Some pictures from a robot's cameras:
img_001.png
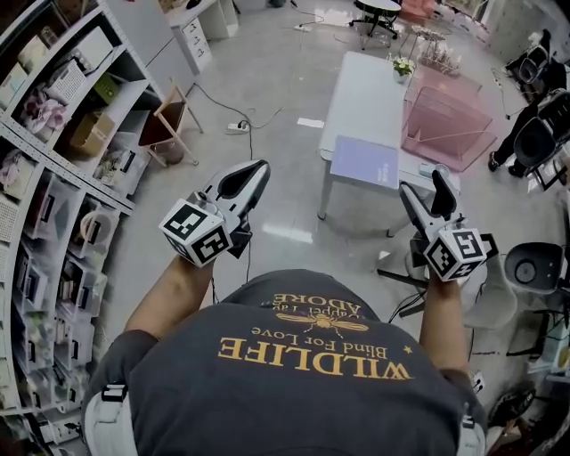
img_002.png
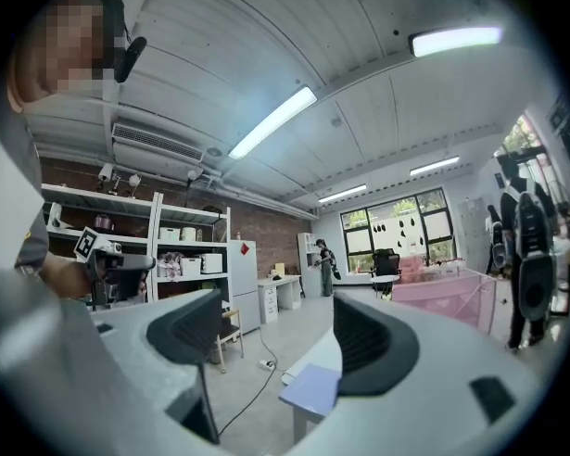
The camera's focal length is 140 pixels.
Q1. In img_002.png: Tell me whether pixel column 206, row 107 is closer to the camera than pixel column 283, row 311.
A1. yes

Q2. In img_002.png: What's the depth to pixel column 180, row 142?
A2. 138 cm.

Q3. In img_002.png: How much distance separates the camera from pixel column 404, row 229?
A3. Its depth is about 369 cm.

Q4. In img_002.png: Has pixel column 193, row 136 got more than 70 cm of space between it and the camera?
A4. yes

